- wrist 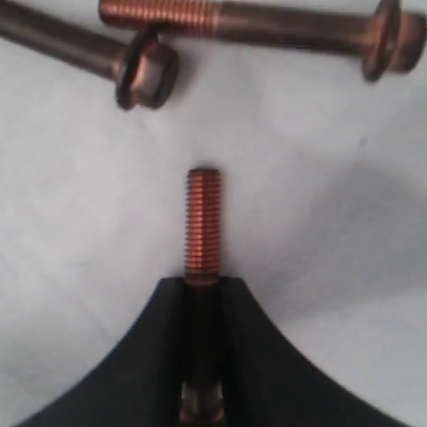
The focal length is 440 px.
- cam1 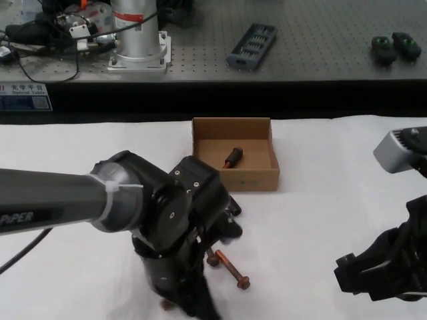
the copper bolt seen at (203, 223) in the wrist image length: 28 millimeters
